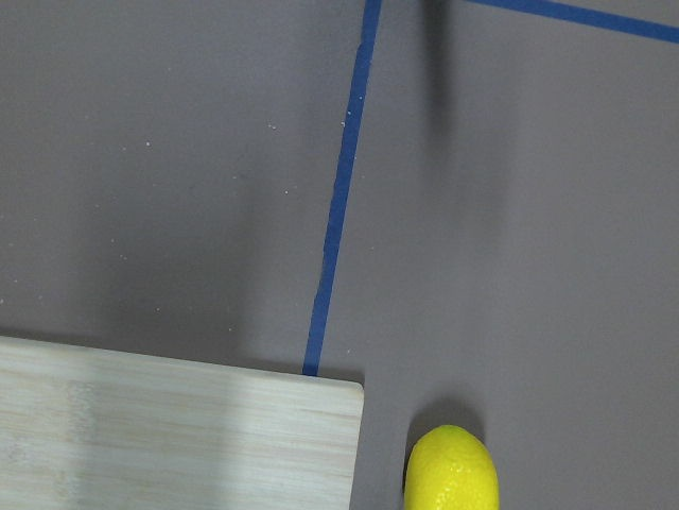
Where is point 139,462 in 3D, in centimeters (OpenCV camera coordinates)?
(-12.5, 12.9, 30.3)

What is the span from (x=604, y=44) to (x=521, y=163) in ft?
0.311

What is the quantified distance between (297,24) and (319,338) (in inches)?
7.89

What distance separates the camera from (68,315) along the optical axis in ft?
1.022

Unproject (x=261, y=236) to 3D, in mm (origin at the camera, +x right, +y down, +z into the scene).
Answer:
(-51, -11, 315)

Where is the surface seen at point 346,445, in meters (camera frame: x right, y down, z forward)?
(0.003, 0.122, 0.311)

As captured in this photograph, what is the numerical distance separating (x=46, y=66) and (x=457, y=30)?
261mm

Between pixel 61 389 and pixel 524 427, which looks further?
pixel 524 427

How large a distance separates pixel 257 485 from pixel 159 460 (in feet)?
0.204

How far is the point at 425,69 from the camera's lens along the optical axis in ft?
1.034

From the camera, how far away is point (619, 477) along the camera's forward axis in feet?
1.090

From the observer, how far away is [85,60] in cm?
30.6

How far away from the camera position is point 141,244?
0.312 metres

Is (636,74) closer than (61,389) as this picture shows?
No

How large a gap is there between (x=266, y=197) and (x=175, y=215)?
5.9 cm

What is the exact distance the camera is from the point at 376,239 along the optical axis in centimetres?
31.8

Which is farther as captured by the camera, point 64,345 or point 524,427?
point 524,427

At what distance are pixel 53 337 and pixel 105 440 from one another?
7.3cm

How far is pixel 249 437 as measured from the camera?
1.005ft

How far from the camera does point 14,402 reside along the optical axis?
29.7cm

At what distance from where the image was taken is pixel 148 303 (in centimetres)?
31.4
